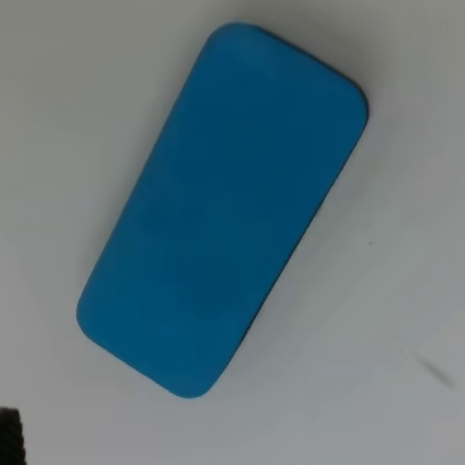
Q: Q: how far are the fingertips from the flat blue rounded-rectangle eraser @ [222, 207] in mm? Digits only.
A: 111
